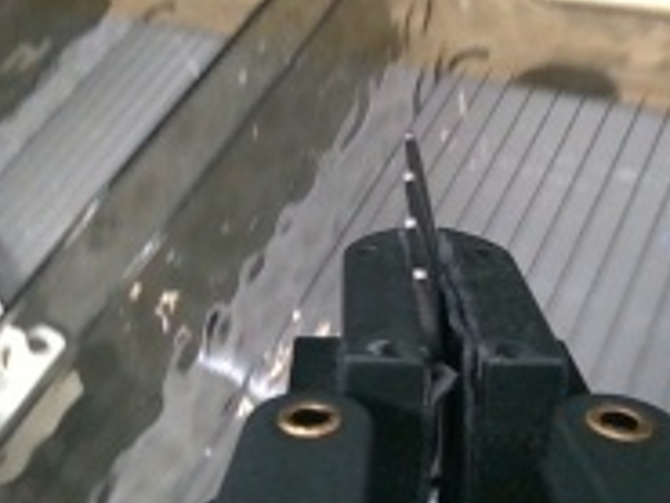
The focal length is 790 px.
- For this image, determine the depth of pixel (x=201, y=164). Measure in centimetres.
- The depth is 24.9 cm.
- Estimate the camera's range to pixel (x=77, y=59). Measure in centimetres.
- It's about 39.2 cm away.
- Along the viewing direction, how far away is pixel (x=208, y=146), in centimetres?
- About 25.0 cm.
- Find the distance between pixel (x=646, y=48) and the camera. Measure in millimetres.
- About 275 mm from the camera.
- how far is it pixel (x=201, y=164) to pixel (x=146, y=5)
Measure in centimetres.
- 18.6 cm or so.
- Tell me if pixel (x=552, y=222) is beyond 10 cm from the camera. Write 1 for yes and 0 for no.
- 1
